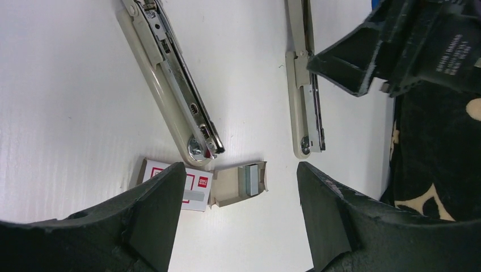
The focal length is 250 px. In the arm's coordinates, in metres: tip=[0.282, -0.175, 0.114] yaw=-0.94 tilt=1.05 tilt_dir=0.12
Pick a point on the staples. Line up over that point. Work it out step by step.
Staples: at (248, 177)
Where the gripper would land: (169, 154)
Gap right in the picture ~ 0.095 m
Gap up in the picture ~ -0.033 m
Picture right, in the arm's axes = (cos(yaw), sin(yaw)) = (cos(-0.94), sin(-0.94)) = (0.590, -0.808)
Picture up, in the arm's axes = (-sin(yaw), cos(yaw)) = (0.808, 0.590)
Move = gap right * picture right + gap up * picture up = 0.095 * (0.590, -0.808) + (-0.033) * (0.808, 0.590) = (0.029, -0.096) m
Target = tip + move = (0.282, -0.175) + (0.029, -0.096) = (0.311, -0.271) m
Distance to move = sqrt(0.029**2 + (-0.096)**2) = 0.100 m
Already lined up (within 0.02 m)? 0.100 >= 0.02, so no
